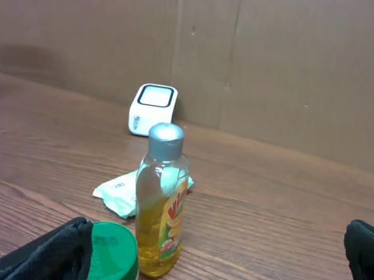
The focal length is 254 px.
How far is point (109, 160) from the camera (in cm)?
45.1
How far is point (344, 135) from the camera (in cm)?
58.2
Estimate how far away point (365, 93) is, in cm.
53.7
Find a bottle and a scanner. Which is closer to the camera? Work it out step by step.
Bottle: pixel (163, 203), depth ≈ 23.0 cm
Scanner: pixel (152, 109), depth ≈ 53.9 cm
Compare the depths: 23.0 < 53.9
Closer to the camera: bottle
